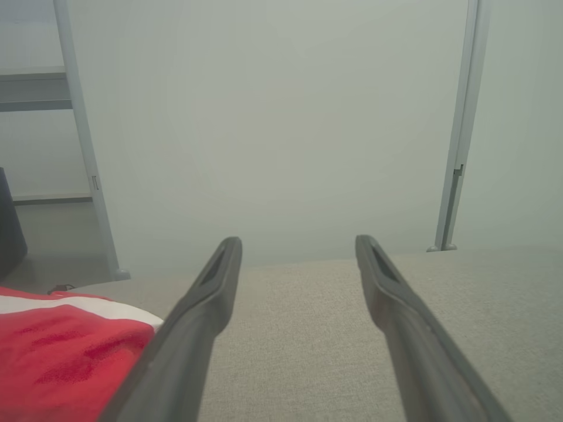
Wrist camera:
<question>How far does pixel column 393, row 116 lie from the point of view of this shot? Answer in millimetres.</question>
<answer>753 millimetres</answer>
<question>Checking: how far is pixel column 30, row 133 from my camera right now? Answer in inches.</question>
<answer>93.0 inches</answer>
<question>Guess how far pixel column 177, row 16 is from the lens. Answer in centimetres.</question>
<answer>65.0 centimetres</answer>
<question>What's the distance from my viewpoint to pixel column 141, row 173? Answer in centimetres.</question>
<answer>74.1 centimetres</answer>
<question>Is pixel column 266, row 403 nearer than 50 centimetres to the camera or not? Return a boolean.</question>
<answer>true</answer>
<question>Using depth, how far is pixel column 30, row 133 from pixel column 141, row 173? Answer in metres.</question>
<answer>2.350 metres</answer>
